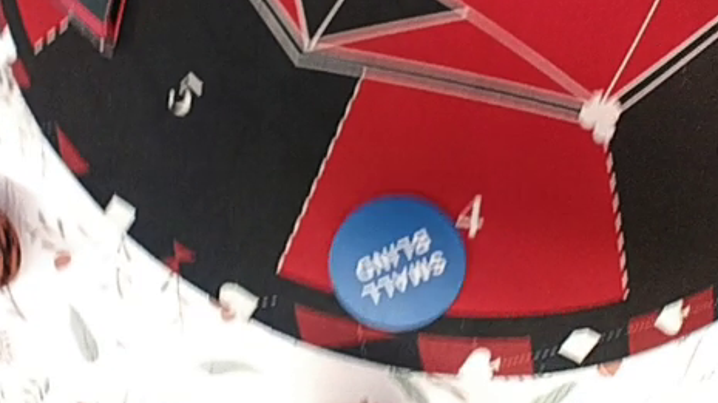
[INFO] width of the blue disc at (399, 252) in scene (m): 0.049
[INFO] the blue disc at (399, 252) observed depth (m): 0.186
